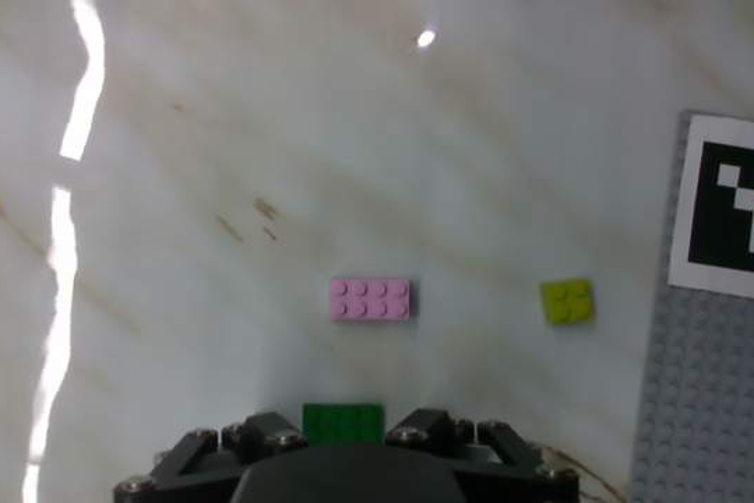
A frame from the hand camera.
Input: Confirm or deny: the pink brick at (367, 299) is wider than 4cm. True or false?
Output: false
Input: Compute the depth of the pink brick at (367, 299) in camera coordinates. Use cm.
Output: 25.0cm
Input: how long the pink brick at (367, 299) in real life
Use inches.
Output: 1.2in
